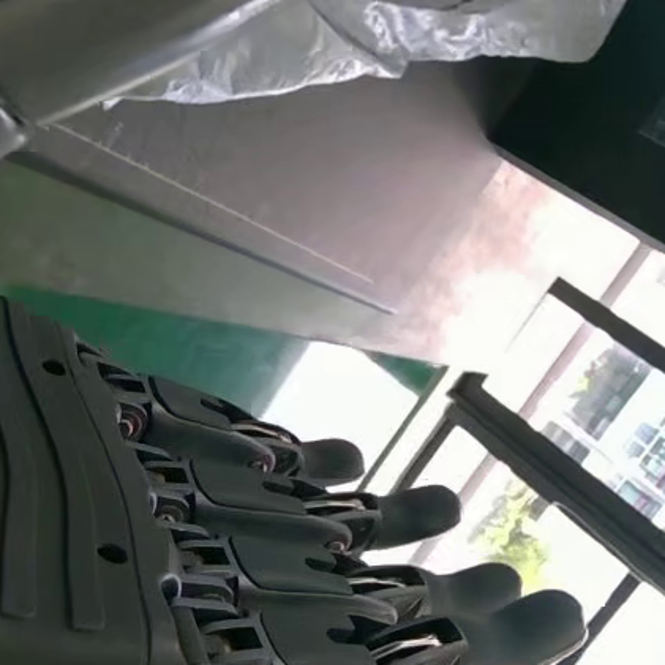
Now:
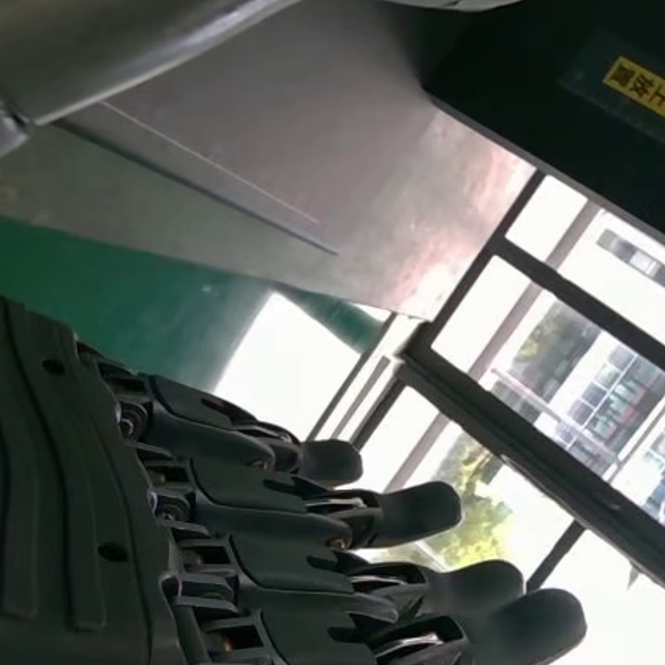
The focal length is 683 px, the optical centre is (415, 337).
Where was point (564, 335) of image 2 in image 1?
[616, 370]
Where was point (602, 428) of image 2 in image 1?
[654, 467]
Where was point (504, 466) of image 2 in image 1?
[553, 507]
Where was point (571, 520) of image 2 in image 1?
[626, 571]
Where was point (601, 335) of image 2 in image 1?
[654, 372]
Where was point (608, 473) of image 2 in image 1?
[661, 516]
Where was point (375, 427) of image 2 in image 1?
[423, 466]
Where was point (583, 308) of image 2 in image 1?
[638, 349]
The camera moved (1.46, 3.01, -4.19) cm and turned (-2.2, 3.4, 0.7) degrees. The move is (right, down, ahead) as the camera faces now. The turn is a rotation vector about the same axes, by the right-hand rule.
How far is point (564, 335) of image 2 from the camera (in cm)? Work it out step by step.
Match in image 1: (616, 370)
Lens distortion: small
Corrected for the turn = (616, 370) rotated by (2.2, -3.4, -0.7) degrees = (573, 341)
Disparity in x = 573 - 564 = 9 px, too small to triangulate
Depth by eye ~ 245.6 cm
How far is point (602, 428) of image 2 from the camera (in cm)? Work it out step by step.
Match in image 1: (654, 467)
Lens distortion: small
Corrected for the turn = (654, 467) rotated by (2.2, -3.4, -0.7) degrees = (609, 435)
Disparity in x = 609 - 602 = 7 px, too small to triangulate
Depth by eye ~ 239.1 cm
